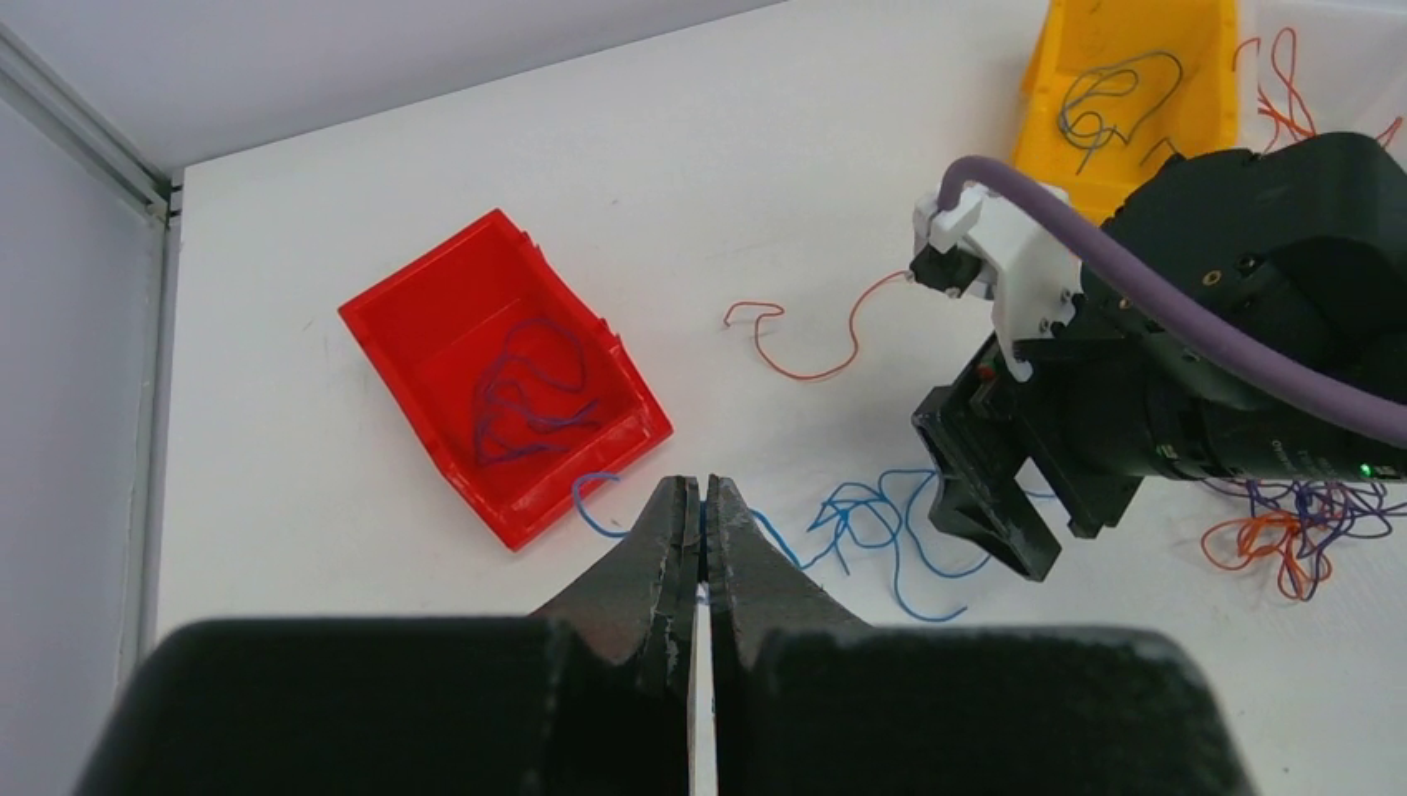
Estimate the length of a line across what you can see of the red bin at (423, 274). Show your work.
Physical size ≈ 12.1 cm
Edge pixels: (416, 436), (601, 318)
Size in pixels = √((601 - 416)² + (436 - 318)²) = 219 px
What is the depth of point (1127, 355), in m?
0.263
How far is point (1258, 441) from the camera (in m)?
0.223
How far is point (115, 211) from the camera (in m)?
0.608
